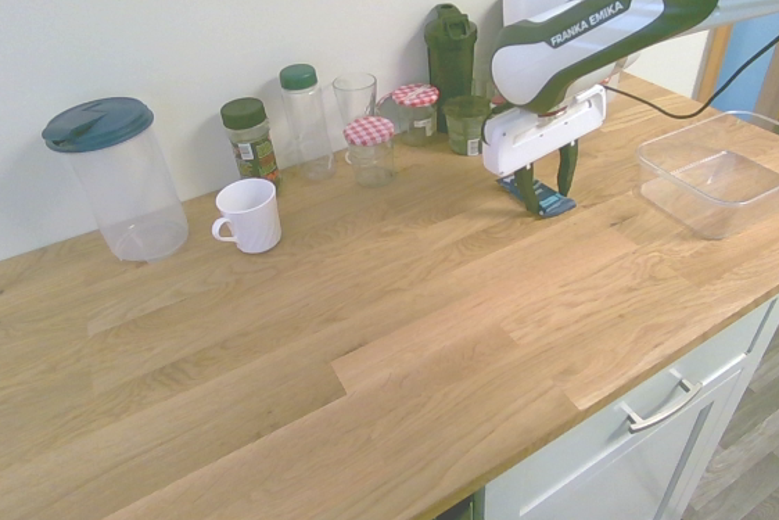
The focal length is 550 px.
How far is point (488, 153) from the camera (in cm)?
72.8
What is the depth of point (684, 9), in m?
0.415
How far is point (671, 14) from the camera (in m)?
0.422
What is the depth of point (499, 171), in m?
0.730
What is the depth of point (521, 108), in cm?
58.5
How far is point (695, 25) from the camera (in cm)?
42.7
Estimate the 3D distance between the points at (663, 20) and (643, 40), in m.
0.024
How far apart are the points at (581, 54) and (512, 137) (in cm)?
22.3
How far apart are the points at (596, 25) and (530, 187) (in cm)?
33.6
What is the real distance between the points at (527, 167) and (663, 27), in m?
0.344
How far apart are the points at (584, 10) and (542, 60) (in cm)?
6.5
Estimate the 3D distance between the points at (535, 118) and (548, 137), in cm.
4.3
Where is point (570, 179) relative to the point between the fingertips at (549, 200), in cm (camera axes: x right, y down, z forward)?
2.8, -3.1, -1.4
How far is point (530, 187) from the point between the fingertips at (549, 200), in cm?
6.7
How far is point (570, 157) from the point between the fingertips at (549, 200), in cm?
7.4
